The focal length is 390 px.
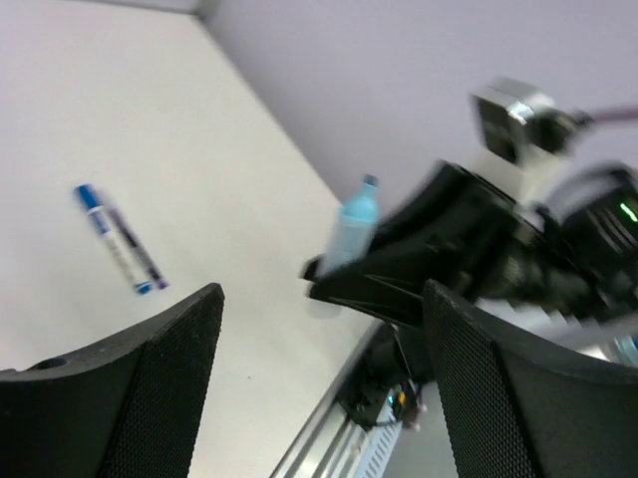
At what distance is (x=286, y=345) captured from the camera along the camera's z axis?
0.53 meters

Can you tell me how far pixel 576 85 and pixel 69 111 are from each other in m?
0.74

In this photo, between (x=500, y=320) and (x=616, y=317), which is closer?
(x=500, y=320)

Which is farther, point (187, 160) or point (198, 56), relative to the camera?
point (198, 56)

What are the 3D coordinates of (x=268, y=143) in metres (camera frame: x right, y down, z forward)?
(-0.106, -0.184, 0.741)

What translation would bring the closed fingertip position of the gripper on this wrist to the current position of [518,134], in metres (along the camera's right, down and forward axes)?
(0.110, -0.078, 0.067)

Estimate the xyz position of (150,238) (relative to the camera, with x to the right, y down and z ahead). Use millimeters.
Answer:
(-213, -3, 475)

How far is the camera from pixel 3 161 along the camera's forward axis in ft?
1.33

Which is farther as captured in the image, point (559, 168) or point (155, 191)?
point (155, 191)

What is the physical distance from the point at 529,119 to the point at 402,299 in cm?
12.5

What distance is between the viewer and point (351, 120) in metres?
0.80

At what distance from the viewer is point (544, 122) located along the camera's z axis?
20.9 cm

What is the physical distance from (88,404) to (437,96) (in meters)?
0.75

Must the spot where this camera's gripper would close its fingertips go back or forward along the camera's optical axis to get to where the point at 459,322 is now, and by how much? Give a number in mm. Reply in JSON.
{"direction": "back", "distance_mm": 44}

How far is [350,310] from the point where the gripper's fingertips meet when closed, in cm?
51.6

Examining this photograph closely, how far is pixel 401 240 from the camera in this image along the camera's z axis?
255 millimetres

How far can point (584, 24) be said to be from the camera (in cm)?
58.0

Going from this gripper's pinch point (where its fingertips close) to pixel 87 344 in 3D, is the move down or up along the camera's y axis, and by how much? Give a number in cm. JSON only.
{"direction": "down", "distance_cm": 8.1}

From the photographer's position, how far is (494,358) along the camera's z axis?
0.275 ft

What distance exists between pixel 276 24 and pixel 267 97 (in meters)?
0.15

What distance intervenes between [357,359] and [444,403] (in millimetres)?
494

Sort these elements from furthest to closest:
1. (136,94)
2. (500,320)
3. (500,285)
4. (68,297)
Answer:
(136,94) → (68,297) → (500,285) → (500,320)

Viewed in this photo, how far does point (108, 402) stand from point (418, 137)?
75.6 centimetres

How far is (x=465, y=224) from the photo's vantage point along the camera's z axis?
22.2 centimetres

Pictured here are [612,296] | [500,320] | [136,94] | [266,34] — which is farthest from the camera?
[266,34]

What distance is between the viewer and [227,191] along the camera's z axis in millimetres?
604

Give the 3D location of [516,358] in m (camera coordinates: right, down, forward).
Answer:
(0.038, 0.023, 0.078)
